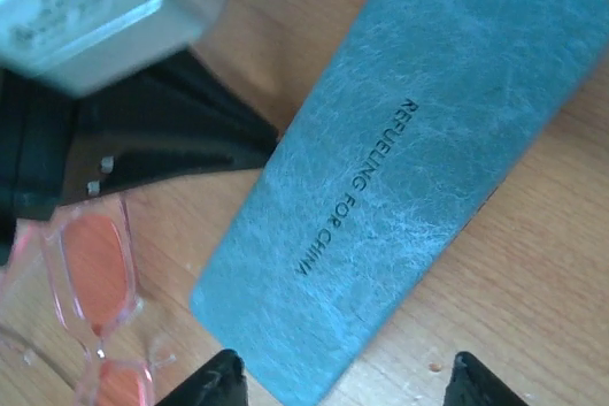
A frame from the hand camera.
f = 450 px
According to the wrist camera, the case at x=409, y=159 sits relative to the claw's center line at 2.6 centimetres up.
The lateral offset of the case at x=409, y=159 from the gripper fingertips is 1.8 centimetres right.
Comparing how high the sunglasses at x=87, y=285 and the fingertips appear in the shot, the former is higher.
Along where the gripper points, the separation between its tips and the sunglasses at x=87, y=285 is 12.9 centimetres.
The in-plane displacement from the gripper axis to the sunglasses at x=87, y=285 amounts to 14.3 centimetres left and 7.7 centimetres down.
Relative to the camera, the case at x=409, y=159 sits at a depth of 13.3 centimetres.
